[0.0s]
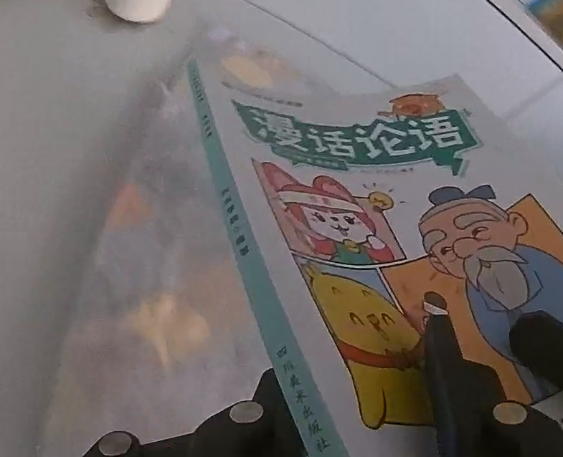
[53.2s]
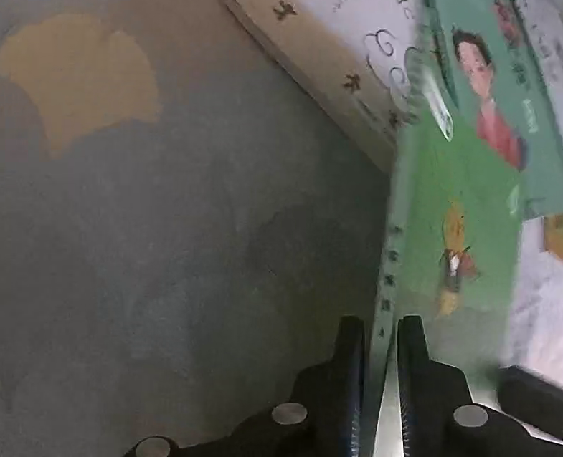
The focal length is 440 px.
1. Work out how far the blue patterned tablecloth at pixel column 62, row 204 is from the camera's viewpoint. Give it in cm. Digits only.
12
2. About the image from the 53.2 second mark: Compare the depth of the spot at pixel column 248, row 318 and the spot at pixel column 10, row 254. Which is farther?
spot at pixel column 248, row 318
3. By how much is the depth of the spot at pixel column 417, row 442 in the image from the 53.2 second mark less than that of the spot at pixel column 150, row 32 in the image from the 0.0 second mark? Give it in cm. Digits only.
30
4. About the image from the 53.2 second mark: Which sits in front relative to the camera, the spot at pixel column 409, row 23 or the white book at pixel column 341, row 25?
white book at pixel column 341, row 25
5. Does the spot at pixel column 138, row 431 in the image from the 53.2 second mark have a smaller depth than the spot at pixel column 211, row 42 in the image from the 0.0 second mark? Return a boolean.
true
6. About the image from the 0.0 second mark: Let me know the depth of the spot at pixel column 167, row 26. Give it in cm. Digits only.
39
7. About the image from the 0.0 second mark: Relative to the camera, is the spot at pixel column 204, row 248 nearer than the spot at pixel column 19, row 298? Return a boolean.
false
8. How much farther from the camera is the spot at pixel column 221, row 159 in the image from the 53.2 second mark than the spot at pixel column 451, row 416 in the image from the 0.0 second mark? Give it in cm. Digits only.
7
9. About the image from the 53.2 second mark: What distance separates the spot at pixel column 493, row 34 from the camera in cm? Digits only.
27
